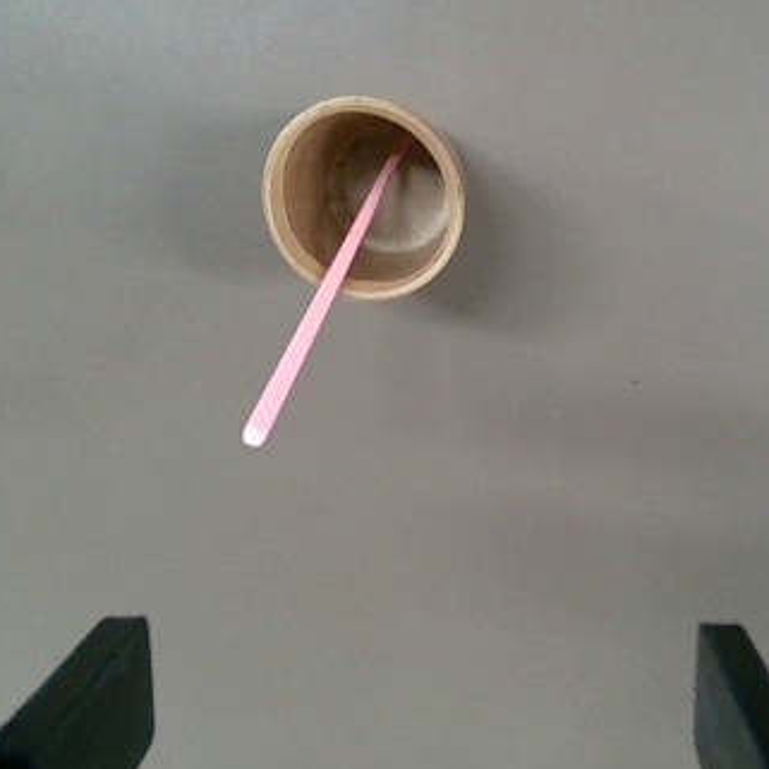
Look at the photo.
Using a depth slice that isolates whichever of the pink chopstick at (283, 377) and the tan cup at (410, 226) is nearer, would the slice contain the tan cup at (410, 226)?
No.
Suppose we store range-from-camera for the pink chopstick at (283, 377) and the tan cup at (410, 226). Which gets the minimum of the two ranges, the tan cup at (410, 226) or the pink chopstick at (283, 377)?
The pink chopstick.
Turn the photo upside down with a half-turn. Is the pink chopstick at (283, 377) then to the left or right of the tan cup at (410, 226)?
Right.
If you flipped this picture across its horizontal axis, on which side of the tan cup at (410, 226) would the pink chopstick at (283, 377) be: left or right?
Left.
